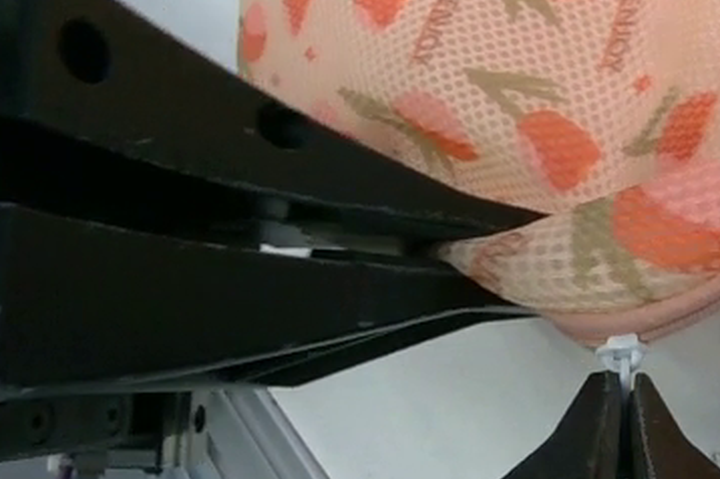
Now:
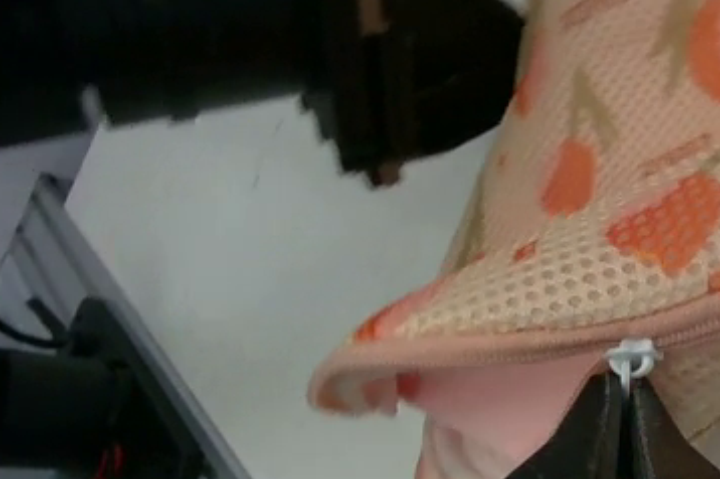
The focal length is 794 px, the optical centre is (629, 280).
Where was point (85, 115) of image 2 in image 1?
moved
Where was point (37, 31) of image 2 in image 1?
moved
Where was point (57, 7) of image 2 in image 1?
moved
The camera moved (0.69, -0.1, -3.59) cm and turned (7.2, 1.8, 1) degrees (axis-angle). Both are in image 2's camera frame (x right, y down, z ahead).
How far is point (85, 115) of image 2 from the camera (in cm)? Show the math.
Match in image 1: it moved, so can't triangulate
Depth by eye: about 19.1 cm
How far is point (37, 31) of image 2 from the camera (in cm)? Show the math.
Match in image 1: it moved, so can't triangulate
Depth by eye: about 17.5 cm
